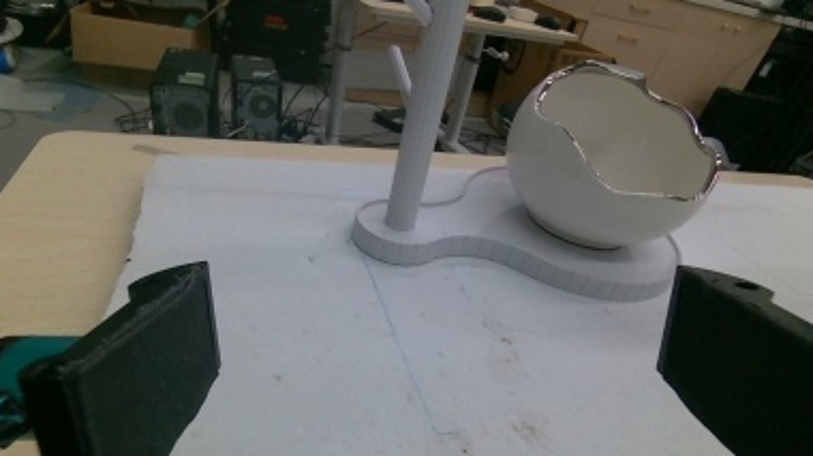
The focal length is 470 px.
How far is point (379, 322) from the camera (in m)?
0.25
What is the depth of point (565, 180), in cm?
28.5
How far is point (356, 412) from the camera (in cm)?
20.0
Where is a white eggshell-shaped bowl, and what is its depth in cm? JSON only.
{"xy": [612, 163], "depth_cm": 37.0}
